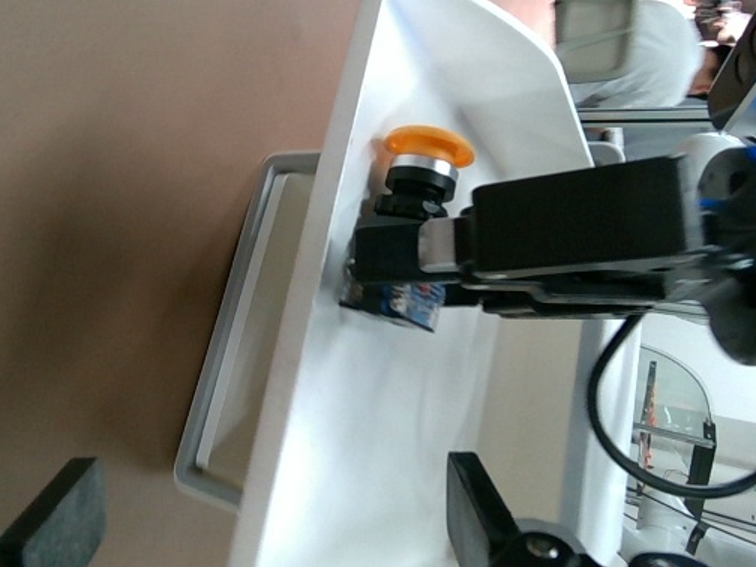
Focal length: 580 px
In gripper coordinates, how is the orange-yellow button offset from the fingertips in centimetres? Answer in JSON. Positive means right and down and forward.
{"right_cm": 6.2, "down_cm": -10.0, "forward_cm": 9.7}
